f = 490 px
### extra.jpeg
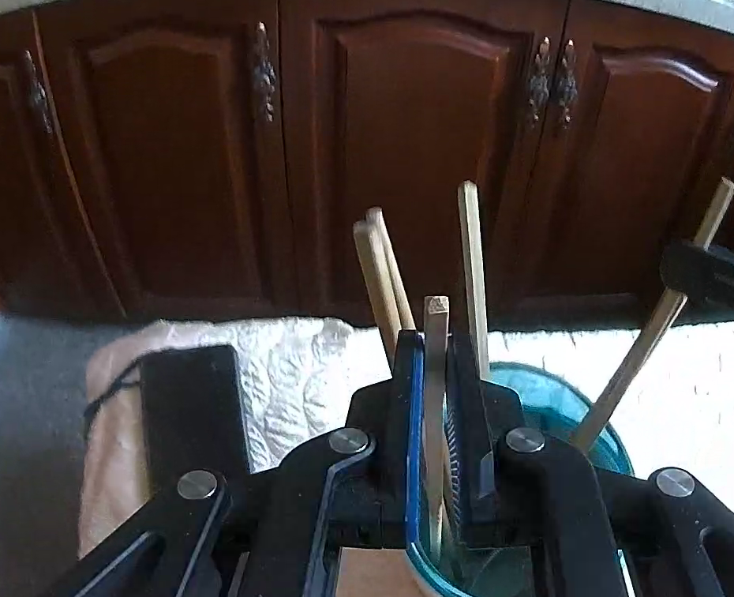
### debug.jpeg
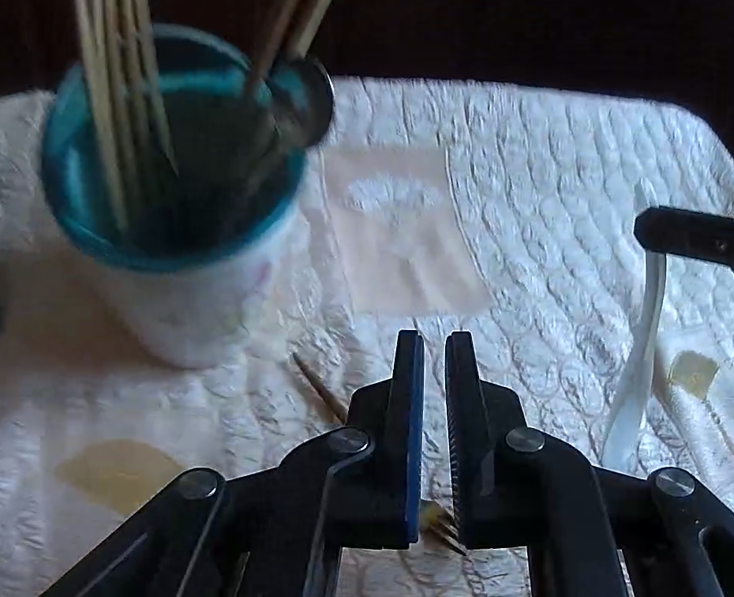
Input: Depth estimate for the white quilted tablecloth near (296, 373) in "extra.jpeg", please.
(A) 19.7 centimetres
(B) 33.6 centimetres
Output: (B)
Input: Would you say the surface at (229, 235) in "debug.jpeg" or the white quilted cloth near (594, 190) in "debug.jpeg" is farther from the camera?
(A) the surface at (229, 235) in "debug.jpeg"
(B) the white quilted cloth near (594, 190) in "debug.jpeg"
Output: (B)
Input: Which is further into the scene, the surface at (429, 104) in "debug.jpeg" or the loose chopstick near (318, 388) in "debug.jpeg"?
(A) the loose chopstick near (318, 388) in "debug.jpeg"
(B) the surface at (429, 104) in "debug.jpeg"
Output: (B)
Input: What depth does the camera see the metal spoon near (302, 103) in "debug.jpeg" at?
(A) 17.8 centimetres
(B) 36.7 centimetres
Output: (A)
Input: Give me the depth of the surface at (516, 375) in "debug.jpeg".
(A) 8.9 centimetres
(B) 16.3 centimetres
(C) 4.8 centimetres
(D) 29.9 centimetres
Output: (D)
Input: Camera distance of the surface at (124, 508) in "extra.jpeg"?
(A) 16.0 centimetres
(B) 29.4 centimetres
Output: (B)
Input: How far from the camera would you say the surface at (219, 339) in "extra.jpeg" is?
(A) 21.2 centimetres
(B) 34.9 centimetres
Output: (B)
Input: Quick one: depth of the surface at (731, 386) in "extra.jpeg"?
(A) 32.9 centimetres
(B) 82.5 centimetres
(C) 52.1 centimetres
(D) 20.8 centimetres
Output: (A)
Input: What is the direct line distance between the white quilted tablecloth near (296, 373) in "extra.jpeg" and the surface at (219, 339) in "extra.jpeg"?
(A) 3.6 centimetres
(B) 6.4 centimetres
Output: (B)
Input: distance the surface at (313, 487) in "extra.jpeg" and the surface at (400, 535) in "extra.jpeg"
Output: 1.6 centimetres
